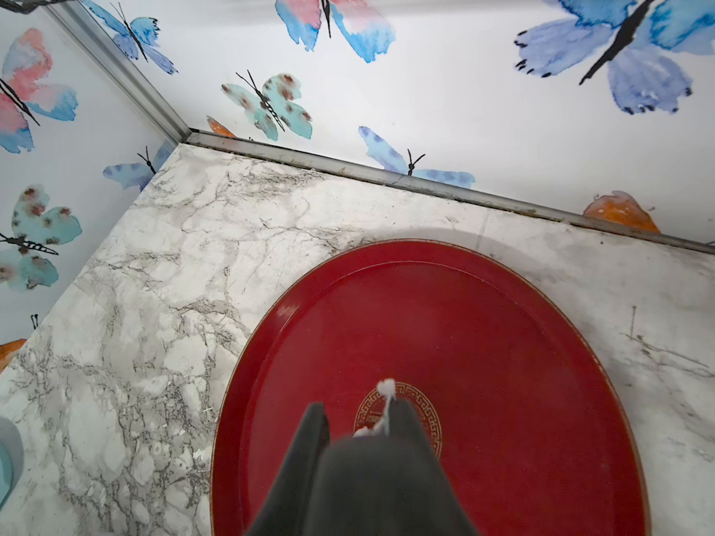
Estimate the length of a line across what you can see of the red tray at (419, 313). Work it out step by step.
Real size ≈ 29.8 cm
Opposite edges: (228, 388), (612, 388)
Apparent size = 612 − 228 = 384 px
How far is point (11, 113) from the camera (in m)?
0.450
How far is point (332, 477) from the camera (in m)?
0.069
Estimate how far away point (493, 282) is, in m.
0.291
